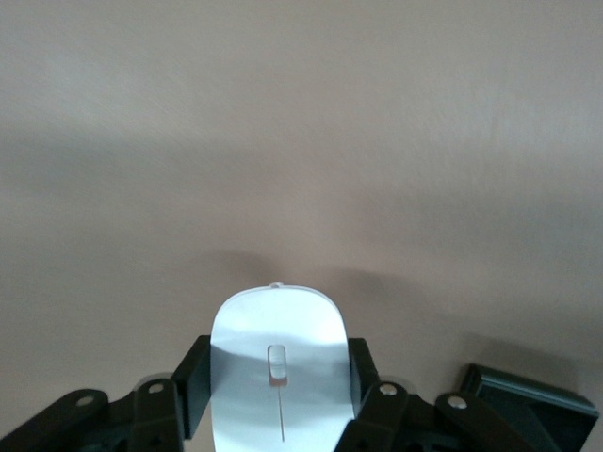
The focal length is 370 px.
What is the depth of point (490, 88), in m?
0.189
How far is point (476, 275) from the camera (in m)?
0.208
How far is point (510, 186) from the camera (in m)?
0.198
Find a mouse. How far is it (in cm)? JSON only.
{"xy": [281, 395], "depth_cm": 13.5}
